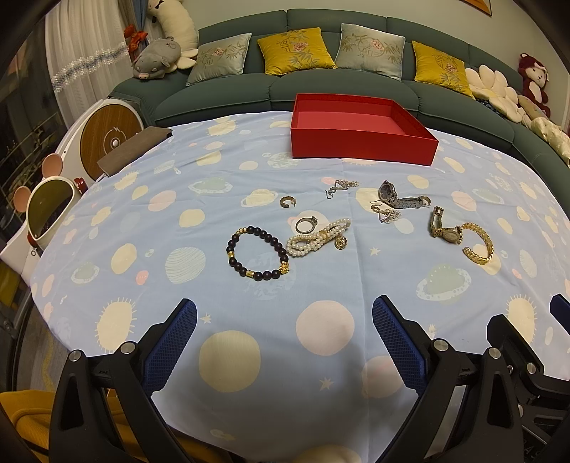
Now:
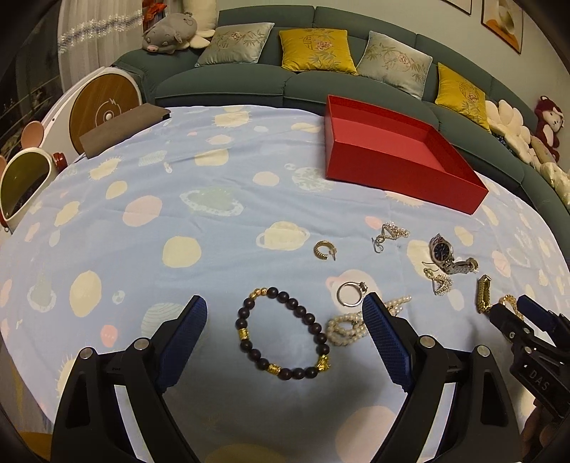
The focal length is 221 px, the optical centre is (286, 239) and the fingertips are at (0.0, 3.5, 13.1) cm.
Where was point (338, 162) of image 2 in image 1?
[299, 144]
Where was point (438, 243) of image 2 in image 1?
[383, 186]
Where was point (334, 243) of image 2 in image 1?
[294, 196]
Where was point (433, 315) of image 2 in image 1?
[380, 237]
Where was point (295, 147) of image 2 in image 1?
[271, 141]
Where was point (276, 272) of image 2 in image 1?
[254, 218]
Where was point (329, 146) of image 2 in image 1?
[292, 134]
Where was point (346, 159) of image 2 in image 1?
[303, 140]
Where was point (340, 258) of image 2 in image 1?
[298, 205]
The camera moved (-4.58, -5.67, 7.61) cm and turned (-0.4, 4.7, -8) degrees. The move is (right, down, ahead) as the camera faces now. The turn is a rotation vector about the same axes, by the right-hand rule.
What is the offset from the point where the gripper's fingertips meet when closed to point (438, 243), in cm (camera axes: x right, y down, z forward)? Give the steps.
Same point in image 1: (383, 186)
Lens distortion: too large to triangulate
Estimated depth ≈ 18.7 cm
Right of the camera ≈ 15.6 cm
Down from the camera ≈ 0.4 cm
From the fingertips = (right, down, depth) − fingertips = (15.6, 0.4, 18.7) − (0.0, 3.5, 13.1) = (15.6, -3.1, 5.6) cm
Between the fingers? no
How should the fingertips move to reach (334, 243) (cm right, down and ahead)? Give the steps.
Same point in image 1: (294, 196)
Lens distortion: small
Without the rotation = (294, 196) rotated by (0.4, -4.7, 8) degrees = (282, 195)
Parallax in x = 282 − 334 = -52 px
Pixels from centre = 282 − 286 = -4 px
Depth = (focal length × move right − pixels from centre × move ahead) ÷ parallax = (221 × (-4.58) − (-4) × 7.61) ÷ (-52) = (-1012.18 − (-30.44)) ÷ (-52) = -981.74 ÷ (-52) = 18.9 cm
Right of the camera = (x − centre x) × depth ÷ focal length = (334 − 286) × 18.9 ÷ 221 = 4.1 cm
Down from the camera = (y − centre y) × depth ÷ focal length = (243 − 239) × 18.9 ÷ 221 = 0.3 cm
From the fingertips = (right, down, depth) − fingertips = (4.1, 0.3, 18.9) − (0.0, 3.5, 13.1) = (4.1, -3.2, 5.8) cm
Between the fingers? no
